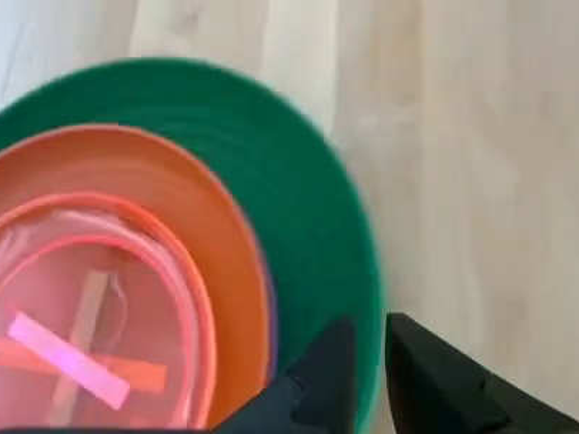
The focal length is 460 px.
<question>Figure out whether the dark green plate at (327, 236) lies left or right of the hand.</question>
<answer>Left.</answer>
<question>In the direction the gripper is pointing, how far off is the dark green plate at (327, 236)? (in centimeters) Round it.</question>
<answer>9 centimeters.</answer>
